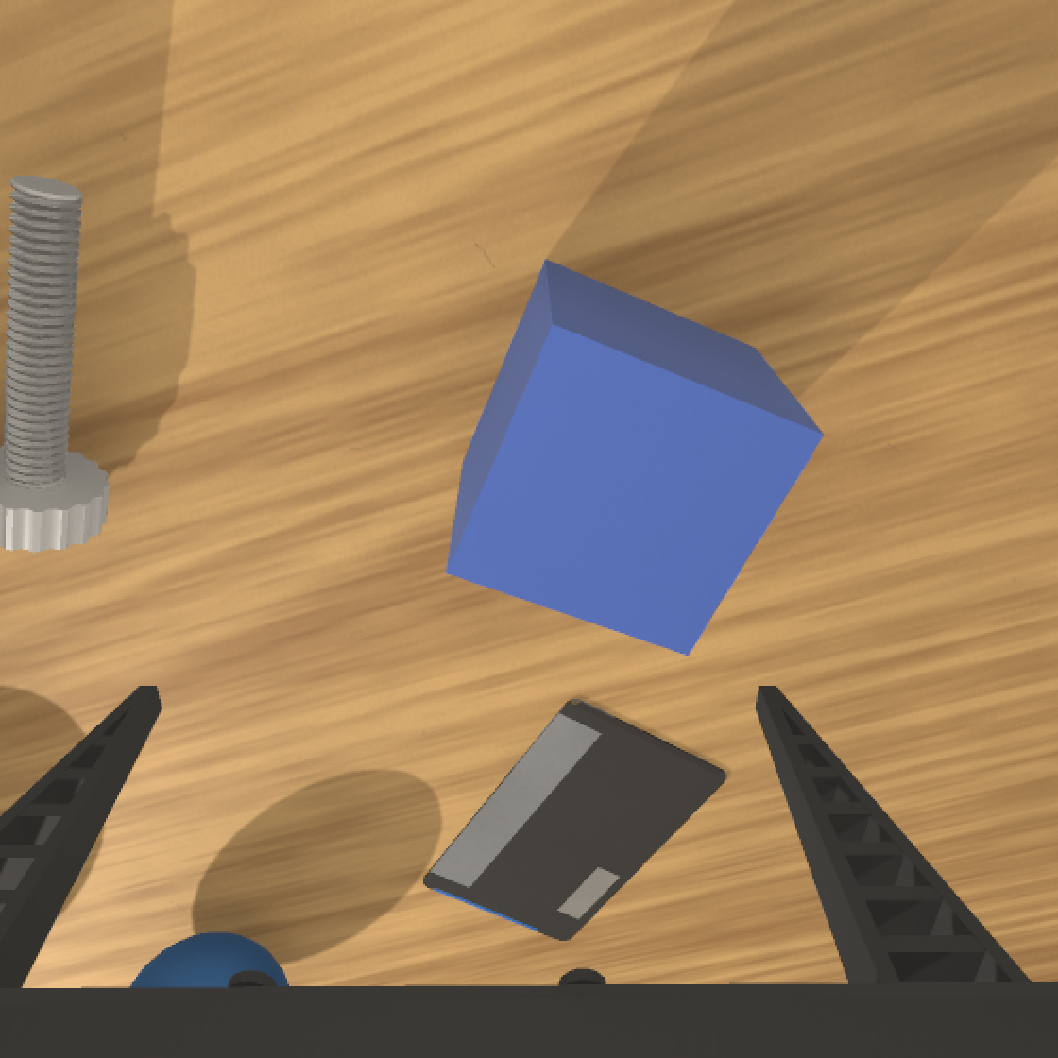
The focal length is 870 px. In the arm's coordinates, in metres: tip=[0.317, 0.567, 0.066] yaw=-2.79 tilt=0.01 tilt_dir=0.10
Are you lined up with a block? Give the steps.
Block: pixel (624, 463)
Spot straight below the gripper: (475, 535)
Offset right in the picture ~ 0.028 m
Offset up in the picture ~ 0.042 m
Picture right, in the arm's axes = (cos(yaw), sin(yaw)) = (cos(-2.79), sin(-2.79)) = (-0.939, -0.344)
Picture up, in the arm's axes = (-sin(yaw), cos(yaw)) = (0.344, -0.939)
Move = offset right * picture right + offset up * picture up = 0.028 * (-0.939, -0.344) + 0.042 * (0.344, -0.939) = (-0.012, -0.049) m
Target = tip + move = (0.317, 0.567) + (-0.012, -0.049) = (0.305, 0.518) m
Length of the move = sqrt((-0.012)**2 + (-0.049)**2) = 0.050 m
Lined up (within 0.02 m)? 0.050 >= 0.02, so no
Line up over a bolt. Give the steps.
Bolt: pixel (40, 375)
Spot straight below the gripper: (475, 535)
Offset right in the picture ~ -0.083 m
Offset up in the picture ~ 0.046 m
Picture right, in the arm's axes = (cos(yaw), sin(yaw)) = (cos(-2.79), sin(-2.79)) = (-0.939, -0.344)
Picture up, in the arm's axes = (-sin(yaw), cos(yaw)) = (0.344, -0.939)
Move = offset right * picture right + offset up * picture up = -0.083 * (-0.939, -0.344) + 0.046 * (0.344, -0.939) = (0.094, -0.015) m
Target = tip + move = (0.317, 0.567) + (0.094, -0.015) = (0.411, 0.552) m
Length of the move = sqrt(0.094**2 + (-0.015)**2) = 0.095 m
Lined up before moving (within 0.02 m)? 0.095 >= 0.02, so no
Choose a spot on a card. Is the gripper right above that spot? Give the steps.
Card: pixel (573, 822)
Spot straight below the gripper: (475, 535)
Offset right in the picture ~ 0.027 m
Offset up in the picture ~ -0.095 m
Picture right, in the arm's axes = (cos(yaw), sin(yaw)) = (cos(-2.79), sin(-2.79)) = (-0.939, -0.344)
Picture up, in the arm's axes = (-sin(yaw), cos(yaw)) = (0.344, -0.939)
Move = offset right * picture right + offset up * picture up = 0.027 * (-0.939, -0.344) + (-0.095) * (0.344, -0.939) = (-0.058, 0.080) m
Target = tip + move = (0.317, 0.567) + (-0.058, 0.080) = (0.259, 0.647) m
Length of the move = sqrt((-0.058)**2 + 0.080**2) = 0.099 m
Lined up (within 0.02 m)? 0.099 >= 0.02, so no
